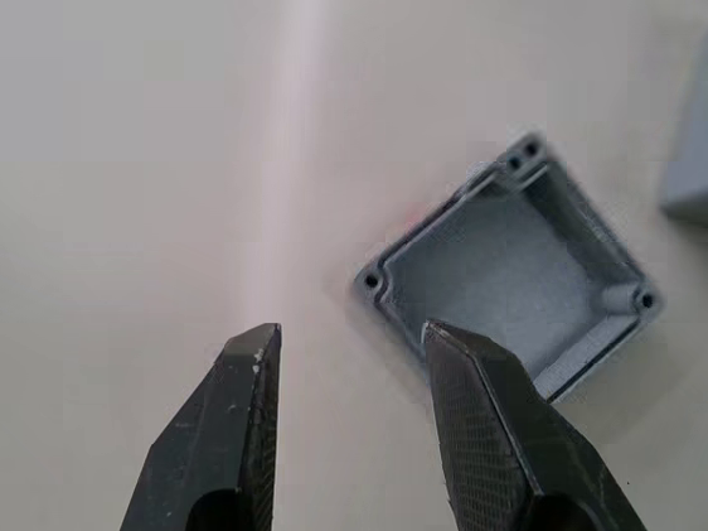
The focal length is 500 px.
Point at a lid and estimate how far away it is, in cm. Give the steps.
Position in the image: (508, 285)
Edge pixels: (442, 205), (585, 375)
Size in the image = √((585 - 442)² + (375 - 205)²) = 222 px
True size ≈ 6.8 cm
Distance from the camera = focal length · true size / size in the image = 500 · 6.8 / 222 = 15.3 cm
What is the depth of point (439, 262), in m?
0.164
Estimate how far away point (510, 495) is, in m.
0.060
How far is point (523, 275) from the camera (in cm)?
16.5
